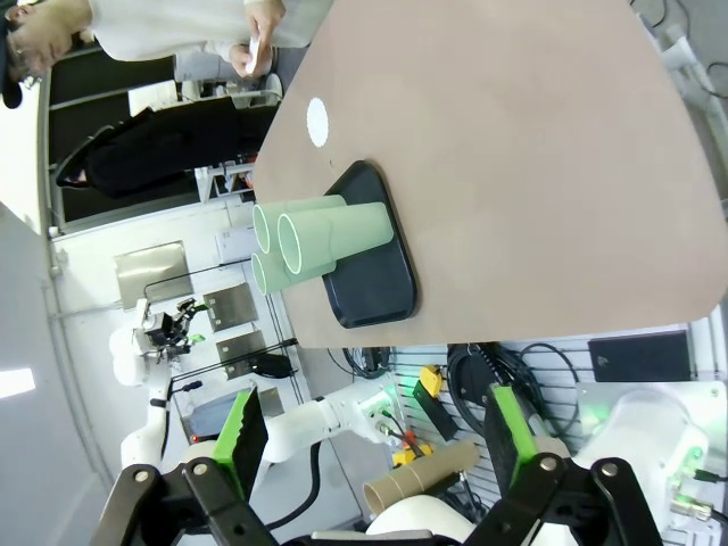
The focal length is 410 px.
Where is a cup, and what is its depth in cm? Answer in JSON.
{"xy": [316, 238], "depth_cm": 54.7}
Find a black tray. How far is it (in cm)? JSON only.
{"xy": [372, 287], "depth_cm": 72.9}
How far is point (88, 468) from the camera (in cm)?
304.7
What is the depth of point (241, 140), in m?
2.460
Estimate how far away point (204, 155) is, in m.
2.333
